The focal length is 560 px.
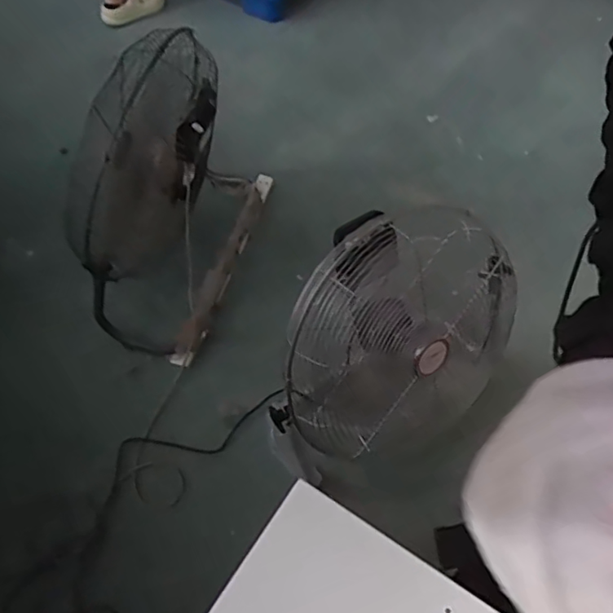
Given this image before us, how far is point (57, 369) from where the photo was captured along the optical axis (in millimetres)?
1266

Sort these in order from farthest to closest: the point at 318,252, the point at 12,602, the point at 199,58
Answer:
the point at 318,252 → the point at 199,58 → the point at 12,602

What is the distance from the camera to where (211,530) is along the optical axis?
1078 millimetres

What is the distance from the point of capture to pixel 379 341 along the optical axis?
104.8cm

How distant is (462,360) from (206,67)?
2.648 feet

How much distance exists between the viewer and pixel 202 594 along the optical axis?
39.55 inches

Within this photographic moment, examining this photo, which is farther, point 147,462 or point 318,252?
point 318,252

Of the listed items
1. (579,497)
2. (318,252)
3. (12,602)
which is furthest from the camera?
(318,252)

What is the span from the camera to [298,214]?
164.8cm

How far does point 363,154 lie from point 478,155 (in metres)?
0.344

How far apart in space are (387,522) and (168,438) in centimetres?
46.7

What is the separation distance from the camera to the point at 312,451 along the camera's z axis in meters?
1.090

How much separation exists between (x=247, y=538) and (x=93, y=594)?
28.0 centimetres

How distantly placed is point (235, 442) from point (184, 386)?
16.8 centimetres

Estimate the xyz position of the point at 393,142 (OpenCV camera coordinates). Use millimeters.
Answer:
(273, -516, 1773)

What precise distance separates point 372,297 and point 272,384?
333 millimetres

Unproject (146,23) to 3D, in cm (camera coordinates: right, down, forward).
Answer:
(-58.2, -103.0, 205.3)

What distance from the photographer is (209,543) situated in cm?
106.2

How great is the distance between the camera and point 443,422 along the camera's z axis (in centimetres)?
111.2

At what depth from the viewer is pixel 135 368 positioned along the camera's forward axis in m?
1.287

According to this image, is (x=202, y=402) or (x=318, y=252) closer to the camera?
(x=202, y=402)

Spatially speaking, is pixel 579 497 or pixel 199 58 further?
pixel 199 58

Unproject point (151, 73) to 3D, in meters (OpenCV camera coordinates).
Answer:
(-0.285, -0.428, 1.038)
